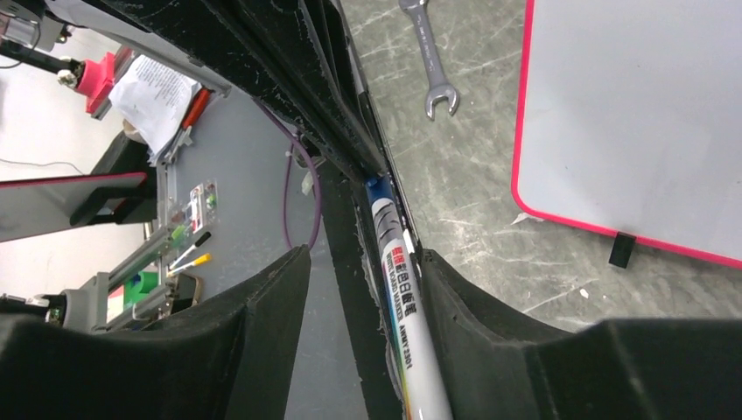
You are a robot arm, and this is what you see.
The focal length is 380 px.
The left-right offset of the silver open-ended spanner at pixel (441, 91) with respect to the end effector is 81 mm right.
The separation between the fingertips and the whiteboard at pixel (626, 164) measures 240 mm.
Looking down the gripper's axis, the fingertips are behind the silver open-ended spanner at pixel (441, 91) by 321 mm.
